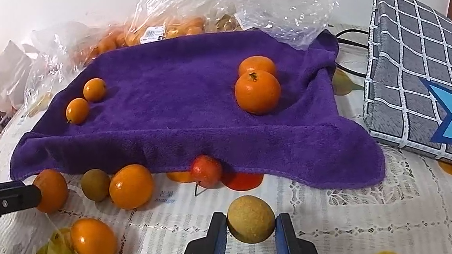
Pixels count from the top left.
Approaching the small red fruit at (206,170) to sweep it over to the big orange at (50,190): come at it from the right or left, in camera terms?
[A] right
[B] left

A

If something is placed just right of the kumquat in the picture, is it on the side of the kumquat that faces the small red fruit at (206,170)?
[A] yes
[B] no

A

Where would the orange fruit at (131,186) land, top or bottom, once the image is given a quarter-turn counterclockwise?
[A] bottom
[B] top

A

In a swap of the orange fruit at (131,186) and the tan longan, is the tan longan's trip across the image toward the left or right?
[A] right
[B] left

B

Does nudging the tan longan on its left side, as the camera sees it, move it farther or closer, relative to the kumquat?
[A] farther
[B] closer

A

